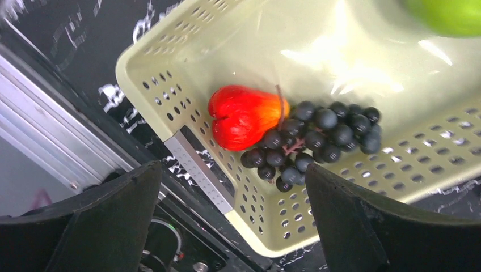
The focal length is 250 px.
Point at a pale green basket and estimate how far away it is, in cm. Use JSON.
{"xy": [363, 51], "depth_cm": 22.3}
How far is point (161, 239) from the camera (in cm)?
28.0
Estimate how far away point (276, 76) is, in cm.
23.7
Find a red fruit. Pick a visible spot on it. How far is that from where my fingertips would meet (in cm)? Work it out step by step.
Where the fingertips would meet: pixel (232, 167), depth ≈ 14.9 cm
Red fruit: pixel (244, 116), depth ≈ 20.6 cm
Forward = object depth - fingertip depth = 20.6 - 14.9 = 5.7 cm
Right of the fingertips ≈ 0.9 cm
Down from the fingertips ≈ -3.6 cm
Total distance = √(forward² + right² + down²) = √(5.7² + 0.9² + (-3.6)²) = 6.8 cm
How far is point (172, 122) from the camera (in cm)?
19.4
